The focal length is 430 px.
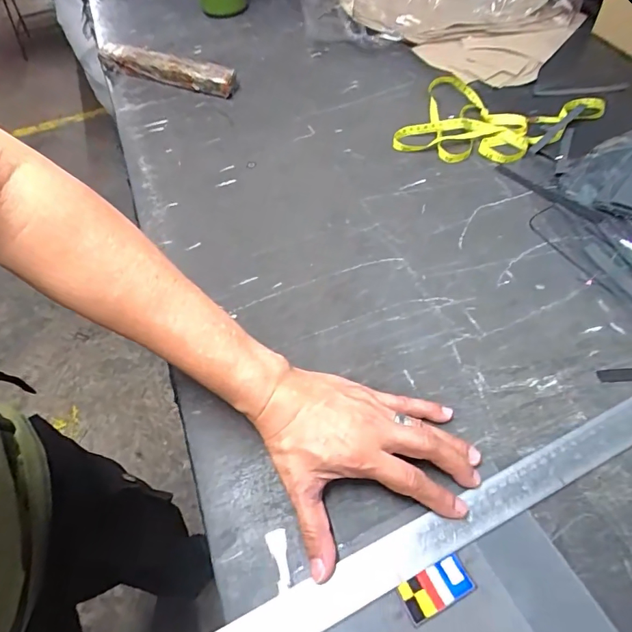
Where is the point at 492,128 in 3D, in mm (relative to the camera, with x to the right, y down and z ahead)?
(241, -255, 580)

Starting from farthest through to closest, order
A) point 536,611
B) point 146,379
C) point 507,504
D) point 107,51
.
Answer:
point 146,379
point 107,51
point 507,504
point 536,611

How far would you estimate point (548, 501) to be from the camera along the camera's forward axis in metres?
0.322

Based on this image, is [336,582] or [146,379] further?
[146,379]

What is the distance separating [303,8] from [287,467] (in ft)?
2.626

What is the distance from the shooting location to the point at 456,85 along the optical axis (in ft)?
2.183

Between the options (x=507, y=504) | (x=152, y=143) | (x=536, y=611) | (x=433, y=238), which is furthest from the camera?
(x=152, y=143)

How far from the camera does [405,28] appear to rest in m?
0.796

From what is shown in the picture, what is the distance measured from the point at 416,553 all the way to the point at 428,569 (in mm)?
12

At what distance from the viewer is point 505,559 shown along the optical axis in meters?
0.302

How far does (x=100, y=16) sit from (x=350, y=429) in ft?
3.615

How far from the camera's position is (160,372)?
1.394 metres

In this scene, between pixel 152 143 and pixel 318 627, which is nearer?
pixel 318 627

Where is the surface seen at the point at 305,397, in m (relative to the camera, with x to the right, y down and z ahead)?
(-0.008, 0.064, 0.332)

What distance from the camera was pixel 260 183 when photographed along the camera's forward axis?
562 millimetres

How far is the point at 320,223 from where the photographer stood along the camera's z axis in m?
0.512

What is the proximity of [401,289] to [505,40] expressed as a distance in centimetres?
64.6

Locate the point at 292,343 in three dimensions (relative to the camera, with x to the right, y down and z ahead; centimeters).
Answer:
(-2.3, 2.6, 41.7)

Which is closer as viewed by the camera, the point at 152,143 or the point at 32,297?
the point at 152,143

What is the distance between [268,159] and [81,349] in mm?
1223

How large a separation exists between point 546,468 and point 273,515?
217 mm

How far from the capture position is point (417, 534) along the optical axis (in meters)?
0.312

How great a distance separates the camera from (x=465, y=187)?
1.763 feet
